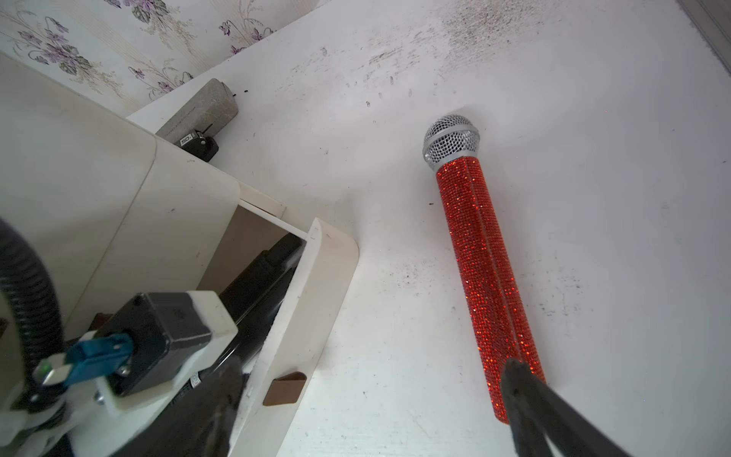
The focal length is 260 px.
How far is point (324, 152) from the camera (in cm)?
33.1
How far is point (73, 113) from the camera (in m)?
0.152
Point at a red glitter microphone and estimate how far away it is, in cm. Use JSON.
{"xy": [503, 335], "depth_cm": 18.1}
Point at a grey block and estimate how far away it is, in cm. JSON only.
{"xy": [211, 108], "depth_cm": 39.7}
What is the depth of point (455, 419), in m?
0.208
